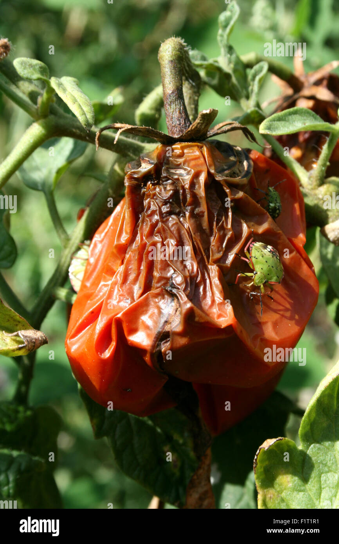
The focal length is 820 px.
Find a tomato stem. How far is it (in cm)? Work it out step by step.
Location: (178, 85)
Edges: (174, 37), (181, 133)
Span in the image = √((181 − 174)² + (133 − 37)²) = 96 px
Physical span ≈ 1.9 cm
Depth = focal length × physical span ÷ span in the image = 820 × 1.9 ÷ 96 = 16.2 cm
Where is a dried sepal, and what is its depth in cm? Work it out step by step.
Location: (186, 136)
Edges: (96, 134), (246, 127)
Span in the image = √((246 − 96)² + (134 − 127)²) = 150 px
Physical span ≈ 2.8 cm
Depth = focal length × physical span ÷ span in the image = 820 × 2.8 ÷ 150 = 15.3 cm
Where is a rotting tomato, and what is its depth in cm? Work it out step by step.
Location: (192, 289)
Edges: (142, 415), (238, 149)
Span in the image = √((238 − 142)² + (415 − 149)²) = 283 px
Physical span ≈ 5.1 cm
Depth = focal length × physical span ÷ span in the image = 820 × 5.1 ÷ 283 = 14.8 cm
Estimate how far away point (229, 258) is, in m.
0.148
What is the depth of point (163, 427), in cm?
16.8
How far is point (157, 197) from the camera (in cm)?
14.9
